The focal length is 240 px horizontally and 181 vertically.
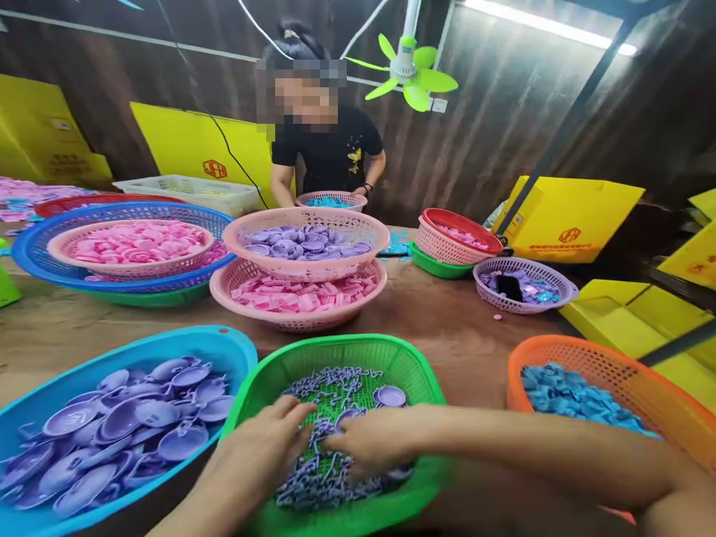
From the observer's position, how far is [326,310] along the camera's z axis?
1.566ft

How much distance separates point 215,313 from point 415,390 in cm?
49.4

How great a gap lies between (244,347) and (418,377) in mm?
291

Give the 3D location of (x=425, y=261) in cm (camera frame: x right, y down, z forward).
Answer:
(24.1, -3.1, 79.9)

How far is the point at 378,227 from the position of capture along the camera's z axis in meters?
0.596

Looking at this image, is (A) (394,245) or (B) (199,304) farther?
(A) (394,245)

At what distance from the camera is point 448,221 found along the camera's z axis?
84.9 cm

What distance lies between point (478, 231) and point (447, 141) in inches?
55.36

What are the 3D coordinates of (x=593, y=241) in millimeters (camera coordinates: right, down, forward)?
(1759, -272, 1442)

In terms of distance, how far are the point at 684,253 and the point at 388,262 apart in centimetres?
130.6

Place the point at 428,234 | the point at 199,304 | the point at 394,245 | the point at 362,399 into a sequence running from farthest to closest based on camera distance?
the point at 394,245 > the point at 428,234 > the point at 199,304 > the point at 362,399

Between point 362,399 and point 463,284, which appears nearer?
point 362,399

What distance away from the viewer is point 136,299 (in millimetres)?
611

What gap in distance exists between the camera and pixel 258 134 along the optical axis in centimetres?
119.7

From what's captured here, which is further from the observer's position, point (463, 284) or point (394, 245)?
point (394, 245)

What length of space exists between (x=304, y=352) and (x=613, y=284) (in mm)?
1450

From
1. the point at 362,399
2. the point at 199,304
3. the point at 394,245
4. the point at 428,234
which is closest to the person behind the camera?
the point at 362,399

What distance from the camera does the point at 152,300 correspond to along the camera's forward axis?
0.608 metres

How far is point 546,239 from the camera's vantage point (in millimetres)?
1415

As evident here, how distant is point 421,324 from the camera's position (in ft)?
1.999

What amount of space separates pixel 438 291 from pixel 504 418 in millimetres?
535

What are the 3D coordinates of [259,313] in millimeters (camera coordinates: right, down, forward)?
(-170, 108, 477)

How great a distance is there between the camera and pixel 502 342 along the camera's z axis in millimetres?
561
